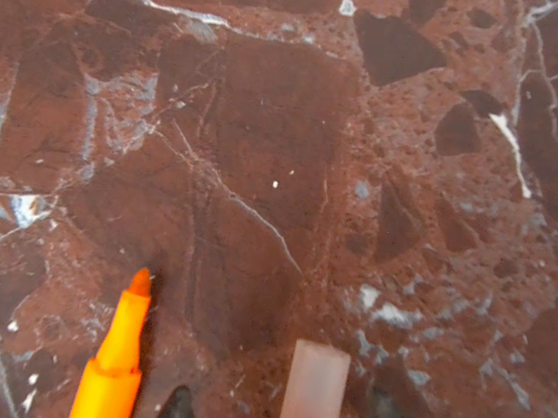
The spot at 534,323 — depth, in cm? 12.5 cm.
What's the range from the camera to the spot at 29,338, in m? 0.123 m.
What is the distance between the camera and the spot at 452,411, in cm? 12.2 cm.
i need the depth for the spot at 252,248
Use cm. 12.6 cm.
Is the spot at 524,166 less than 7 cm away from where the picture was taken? No.
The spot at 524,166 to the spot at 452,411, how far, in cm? 7.3 cm.
